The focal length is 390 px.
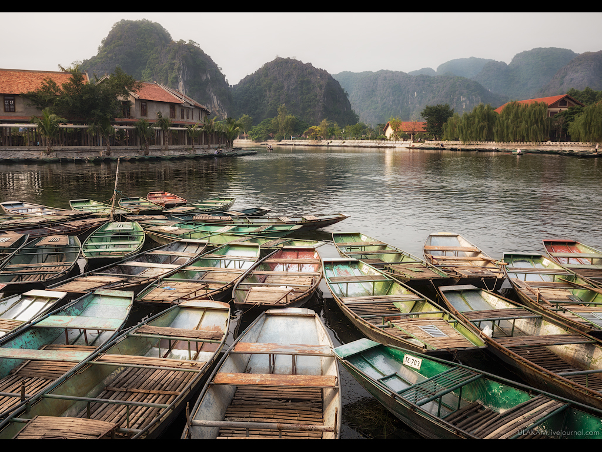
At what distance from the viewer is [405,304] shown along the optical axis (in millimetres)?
10329

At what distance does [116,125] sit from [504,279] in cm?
6035

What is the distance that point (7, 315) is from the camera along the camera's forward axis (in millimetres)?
8859

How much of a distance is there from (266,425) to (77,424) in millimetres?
2463

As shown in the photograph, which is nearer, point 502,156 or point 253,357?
point 253,357

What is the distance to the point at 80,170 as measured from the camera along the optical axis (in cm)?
4417

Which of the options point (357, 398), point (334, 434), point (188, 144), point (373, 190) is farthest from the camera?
point (188, 144)

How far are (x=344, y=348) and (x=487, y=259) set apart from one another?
27.5 ft

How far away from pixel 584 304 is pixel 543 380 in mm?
4277

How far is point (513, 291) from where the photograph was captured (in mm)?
12955

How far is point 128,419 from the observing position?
533 centimetres

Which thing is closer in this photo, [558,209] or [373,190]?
[558,209]

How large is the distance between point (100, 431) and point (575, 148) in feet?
285

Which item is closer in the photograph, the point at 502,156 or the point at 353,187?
the point at 353,187

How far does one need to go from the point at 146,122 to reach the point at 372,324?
58.5 meters

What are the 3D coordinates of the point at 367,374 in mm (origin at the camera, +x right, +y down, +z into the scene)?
(1156, 2579, 6887)

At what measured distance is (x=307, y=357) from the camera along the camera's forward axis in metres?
7.77

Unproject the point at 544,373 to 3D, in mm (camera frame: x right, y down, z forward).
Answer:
(4286, 2604, 7140)

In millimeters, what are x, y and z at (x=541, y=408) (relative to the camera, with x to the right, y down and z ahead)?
(3518, 2666, 5916)

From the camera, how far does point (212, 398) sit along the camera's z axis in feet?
19.9

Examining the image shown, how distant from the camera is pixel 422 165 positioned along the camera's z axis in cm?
5902

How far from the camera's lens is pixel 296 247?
47.1 ft

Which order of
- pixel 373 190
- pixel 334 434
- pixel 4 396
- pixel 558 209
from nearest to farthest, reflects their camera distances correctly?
pixel 334 434
pixel 4 396
pixel 558 209
pixel 373 190
